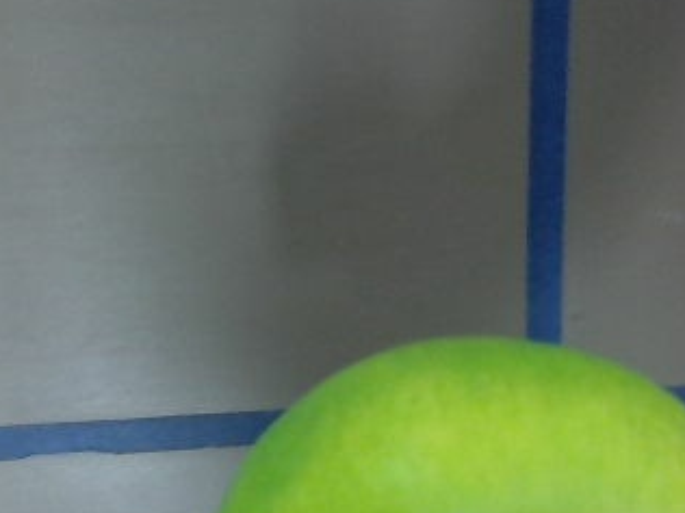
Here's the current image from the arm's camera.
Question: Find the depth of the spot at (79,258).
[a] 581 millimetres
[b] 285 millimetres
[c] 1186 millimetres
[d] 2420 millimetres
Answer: b

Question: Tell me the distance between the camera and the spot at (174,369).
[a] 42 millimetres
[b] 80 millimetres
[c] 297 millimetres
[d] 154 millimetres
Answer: c

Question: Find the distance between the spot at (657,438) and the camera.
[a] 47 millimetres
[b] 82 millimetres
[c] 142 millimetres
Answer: c

